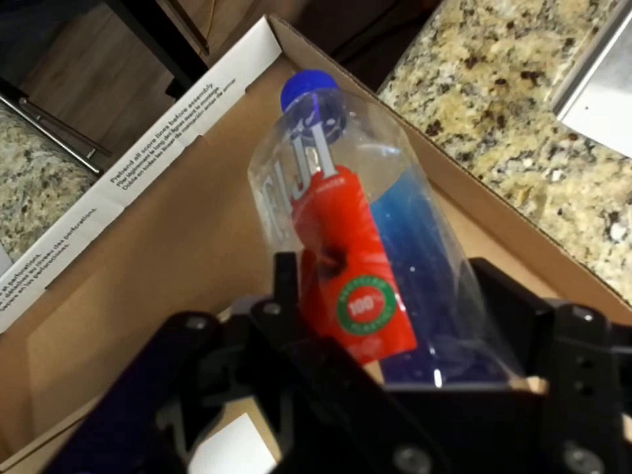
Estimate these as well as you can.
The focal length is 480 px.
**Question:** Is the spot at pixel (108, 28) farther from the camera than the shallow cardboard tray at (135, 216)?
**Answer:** Yes.

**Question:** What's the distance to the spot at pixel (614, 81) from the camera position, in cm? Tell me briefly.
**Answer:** Depth: 30.0 centimeters.

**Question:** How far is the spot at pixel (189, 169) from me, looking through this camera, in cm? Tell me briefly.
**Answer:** About 32.8 centimeters from the camera.

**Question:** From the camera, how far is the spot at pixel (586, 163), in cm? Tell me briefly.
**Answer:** Looks like 29.1 centimeters.

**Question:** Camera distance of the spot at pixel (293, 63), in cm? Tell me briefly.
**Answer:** Looks like 32.9 centimeters.

